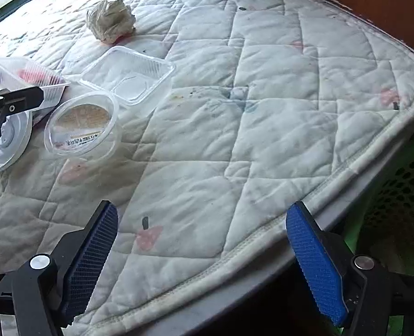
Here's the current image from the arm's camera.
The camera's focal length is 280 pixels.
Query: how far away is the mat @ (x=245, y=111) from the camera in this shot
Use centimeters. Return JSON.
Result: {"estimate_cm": 22.5}
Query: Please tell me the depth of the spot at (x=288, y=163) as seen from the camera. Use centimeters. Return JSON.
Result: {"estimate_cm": 19.6}
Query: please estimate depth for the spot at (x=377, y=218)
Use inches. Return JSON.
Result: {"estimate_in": 14.0}
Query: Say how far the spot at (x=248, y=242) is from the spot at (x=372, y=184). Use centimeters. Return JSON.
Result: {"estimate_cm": 11.1}
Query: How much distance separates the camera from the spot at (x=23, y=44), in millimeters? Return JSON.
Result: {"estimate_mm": 371}
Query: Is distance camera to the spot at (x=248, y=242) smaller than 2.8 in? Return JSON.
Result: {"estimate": false}
